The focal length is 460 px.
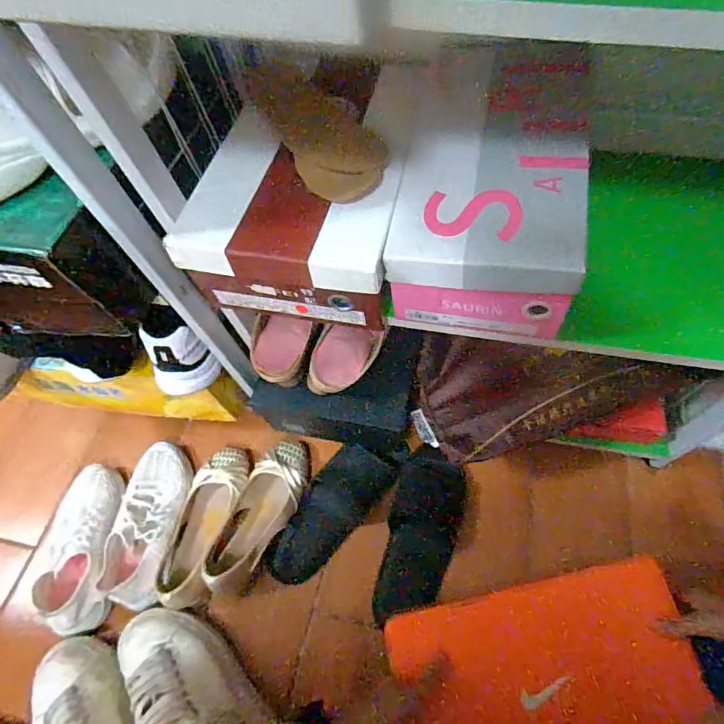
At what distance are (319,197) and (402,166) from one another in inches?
3.30

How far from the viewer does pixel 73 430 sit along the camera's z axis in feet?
2.79

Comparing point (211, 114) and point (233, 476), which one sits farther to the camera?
point (233, 476)

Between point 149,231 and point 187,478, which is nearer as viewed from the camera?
point 149,231

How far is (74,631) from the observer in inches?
27.63

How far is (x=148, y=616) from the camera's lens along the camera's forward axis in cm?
67.8

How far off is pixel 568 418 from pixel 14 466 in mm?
916

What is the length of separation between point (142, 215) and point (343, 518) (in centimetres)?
51.6

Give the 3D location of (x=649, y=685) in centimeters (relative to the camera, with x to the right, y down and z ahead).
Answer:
(32.6, 36.2, 49.6)

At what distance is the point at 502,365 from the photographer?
61.0cm

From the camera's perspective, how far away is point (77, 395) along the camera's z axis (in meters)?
0.71

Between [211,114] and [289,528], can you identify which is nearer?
[211,114]

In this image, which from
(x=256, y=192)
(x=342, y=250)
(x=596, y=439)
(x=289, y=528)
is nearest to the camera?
(x=342, y=250)

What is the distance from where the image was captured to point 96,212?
39.3 centimetres

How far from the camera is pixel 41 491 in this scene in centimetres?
84.8

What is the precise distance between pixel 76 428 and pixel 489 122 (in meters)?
0.82

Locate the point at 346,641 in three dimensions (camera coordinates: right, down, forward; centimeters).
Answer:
(-1.6, 39.9, 68.3)

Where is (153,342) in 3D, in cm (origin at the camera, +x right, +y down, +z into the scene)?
(-23.6, -2.4, 55.7)

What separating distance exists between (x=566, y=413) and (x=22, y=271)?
2.040ft

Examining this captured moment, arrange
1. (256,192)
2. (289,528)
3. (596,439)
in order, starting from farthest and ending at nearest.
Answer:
(289,528) > (596,439) > (256,192)

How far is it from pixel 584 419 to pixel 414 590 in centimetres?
36.1

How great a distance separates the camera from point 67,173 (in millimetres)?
362

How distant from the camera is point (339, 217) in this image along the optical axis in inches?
15.97
